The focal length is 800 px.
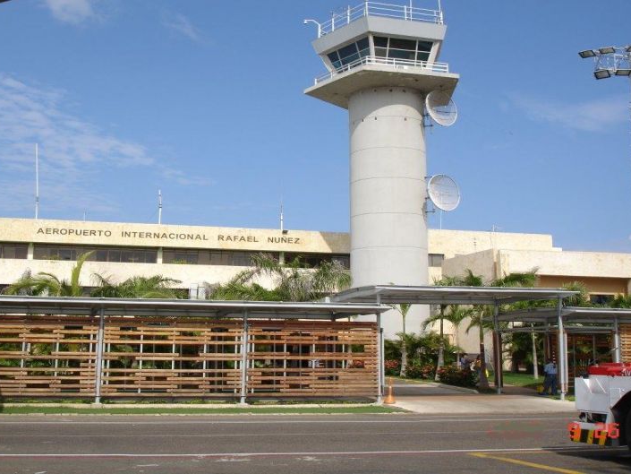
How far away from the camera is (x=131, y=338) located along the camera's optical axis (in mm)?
25784

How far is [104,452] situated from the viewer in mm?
13809

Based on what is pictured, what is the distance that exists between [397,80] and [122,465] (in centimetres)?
4219

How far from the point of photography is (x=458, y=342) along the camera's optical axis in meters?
55.2

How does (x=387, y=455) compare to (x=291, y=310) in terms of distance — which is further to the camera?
(x=291, y=310)

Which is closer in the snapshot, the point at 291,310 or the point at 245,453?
the point at 245,453

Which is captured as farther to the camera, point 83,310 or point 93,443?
point 83,310

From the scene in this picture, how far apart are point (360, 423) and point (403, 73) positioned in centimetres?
3344

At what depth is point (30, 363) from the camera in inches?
1033

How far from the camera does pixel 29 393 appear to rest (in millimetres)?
24366

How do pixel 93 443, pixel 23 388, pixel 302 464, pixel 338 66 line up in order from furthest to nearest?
pixel 338 66 → pixel 23 388 → pixel 93 443 → pixel 302 464

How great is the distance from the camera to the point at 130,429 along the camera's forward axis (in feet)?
59.1

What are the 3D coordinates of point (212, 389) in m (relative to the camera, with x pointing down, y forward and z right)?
(5.23, 27.23, -3.54)

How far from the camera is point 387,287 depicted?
89.2 ft

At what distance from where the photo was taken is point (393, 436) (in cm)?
1734

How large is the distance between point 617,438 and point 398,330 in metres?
37.6

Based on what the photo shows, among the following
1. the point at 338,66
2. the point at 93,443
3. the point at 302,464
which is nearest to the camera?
the point at 302,464

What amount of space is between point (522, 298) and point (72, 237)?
110 ft

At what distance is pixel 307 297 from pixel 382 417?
2115 cm

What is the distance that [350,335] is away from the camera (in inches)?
1079

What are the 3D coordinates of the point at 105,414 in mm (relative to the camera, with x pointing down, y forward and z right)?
(4957, 22021, -5880)

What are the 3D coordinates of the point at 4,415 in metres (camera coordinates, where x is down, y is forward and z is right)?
(4.78, 21.01, -8.35)

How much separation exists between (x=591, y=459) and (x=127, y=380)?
1616 centimetres
